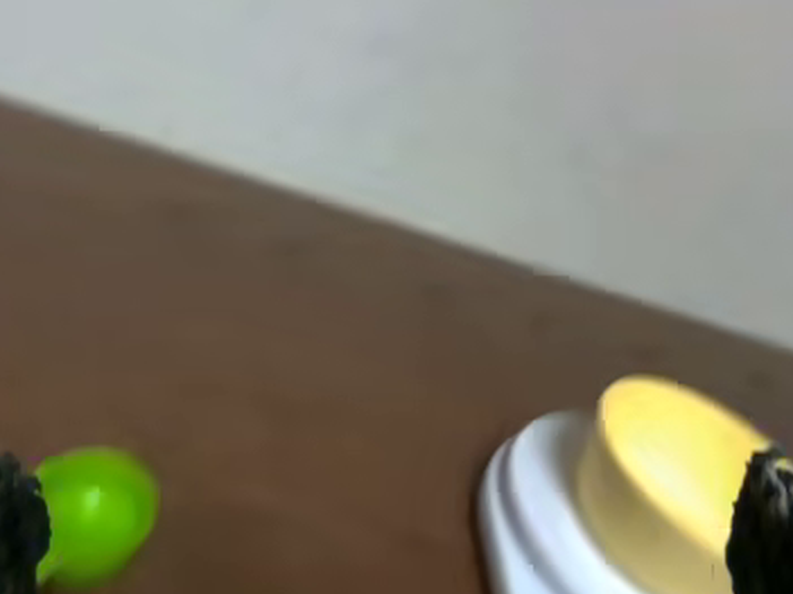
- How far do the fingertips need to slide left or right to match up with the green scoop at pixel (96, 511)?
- That's 11.5 centimeters to the left.
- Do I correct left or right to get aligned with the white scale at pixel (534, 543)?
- right
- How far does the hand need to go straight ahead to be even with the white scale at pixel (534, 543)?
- 16.9 centimeters ahead.
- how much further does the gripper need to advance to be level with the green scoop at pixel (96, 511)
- 13.9 centimeters along the approach axis.
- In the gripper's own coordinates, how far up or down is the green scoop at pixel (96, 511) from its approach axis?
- It's 14.4 centimeters down.
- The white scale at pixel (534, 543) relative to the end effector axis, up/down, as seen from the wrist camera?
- Jog 19.3 centimeters down.
